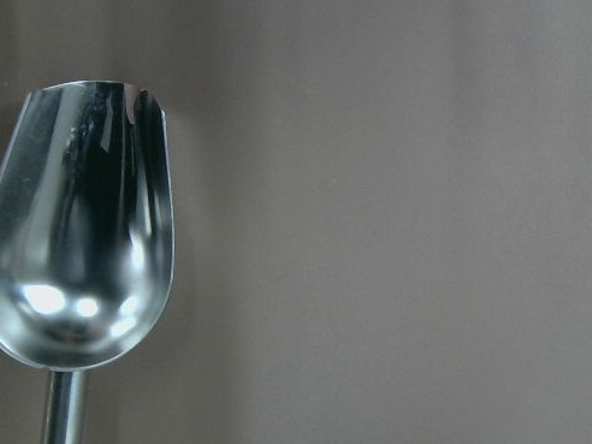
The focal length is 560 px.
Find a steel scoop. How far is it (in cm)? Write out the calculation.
Position in the image: (78, 240)
Opposite edges: (78, 82), (78, 442)
Apparent span = 442 − 82 = 360 px
Real span ≈ 18.5 cm
Distance = focal length × real span / apparent span = 560 × 18.5 / 360 = 28.8 cm
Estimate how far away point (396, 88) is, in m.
0.312
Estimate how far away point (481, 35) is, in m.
0.311
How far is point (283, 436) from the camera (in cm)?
33.2
